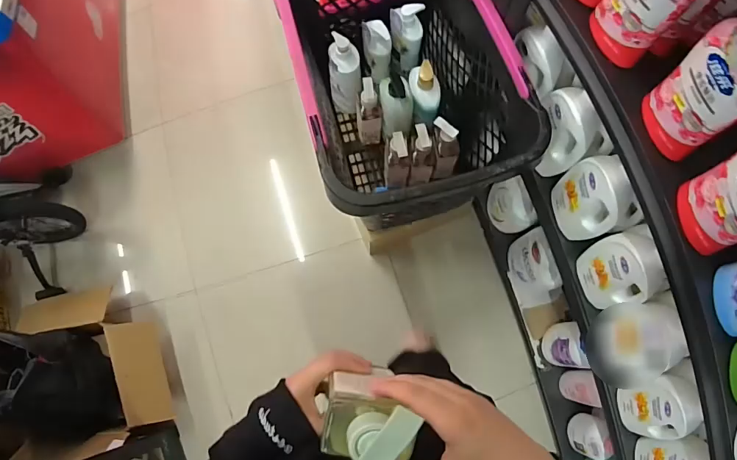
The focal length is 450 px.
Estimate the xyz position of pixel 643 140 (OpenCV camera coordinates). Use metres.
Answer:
(0.362, -0.107, 0.504)

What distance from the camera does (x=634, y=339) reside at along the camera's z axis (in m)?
0.681

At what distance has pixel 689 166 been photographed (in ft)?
1.575

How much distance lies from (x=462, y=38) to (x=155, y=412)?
1.188 meters

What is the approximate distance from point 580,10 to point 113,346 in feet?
4.083

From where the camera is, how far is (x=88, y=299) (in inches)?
42.80

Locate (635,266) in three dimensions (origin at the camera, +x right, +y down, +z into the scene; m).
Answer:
(0.424, 0.068, 0.630)

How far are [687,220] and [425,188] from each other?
37.5 centimetres

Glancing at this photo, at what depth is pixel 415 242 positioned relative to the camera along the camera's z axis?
1.336m

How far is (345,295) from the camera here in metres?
1.315

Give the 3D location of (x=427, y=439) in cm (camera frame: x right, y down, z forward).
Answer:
(4.4, 15.5, 30.6)

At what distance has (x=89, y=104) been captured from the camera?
109.0 cm

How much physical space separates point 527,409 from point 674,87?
1007 millimetres

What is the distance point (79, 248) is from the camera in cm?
119.1

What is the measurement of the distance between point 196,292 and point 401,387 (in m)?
1.076

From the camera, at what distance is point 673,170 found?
48.7 cm

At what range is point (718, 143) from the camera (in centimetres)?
44.9
